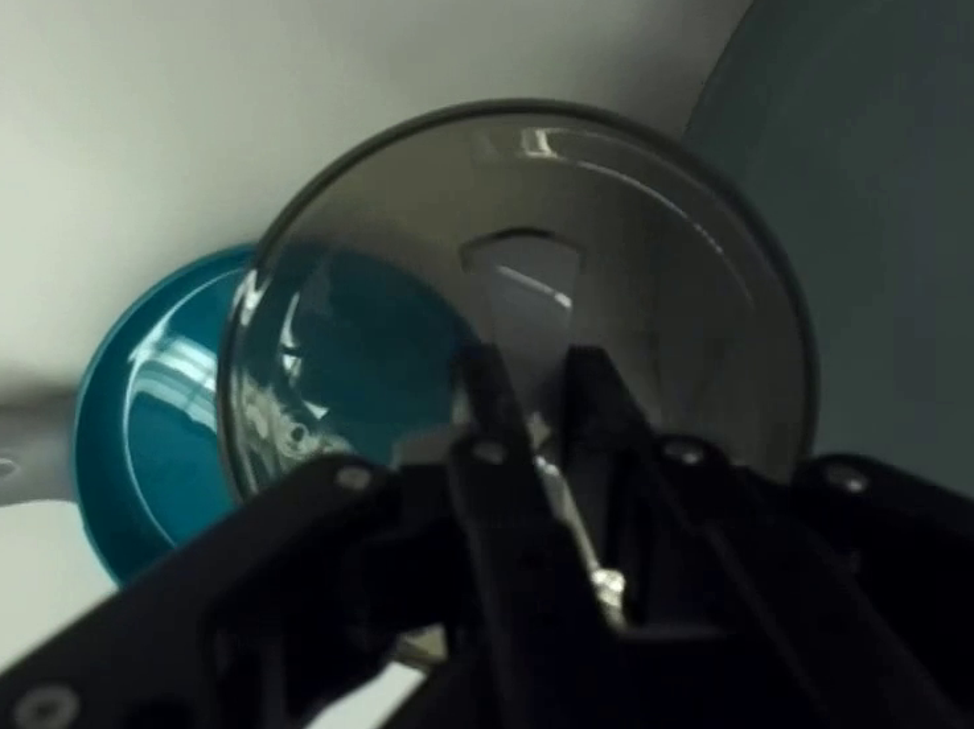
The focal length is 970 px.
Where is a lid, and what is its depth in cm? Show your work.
Position in the image: (522, 227)
Edges: (236, 303), (793, 282)
Span in the image = sqrt((793 - 236)^2 + (303 - 282)^2) = 557 px
Actual span ≈ 10.6 cm
Depth = focal length * actual span / span in the image = 970 * 10.6 / 557 = 18.5 cm
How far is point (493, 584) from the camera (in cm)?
9.4
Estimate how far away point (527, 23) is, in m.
0.25
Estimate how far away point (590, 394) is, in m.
0.15
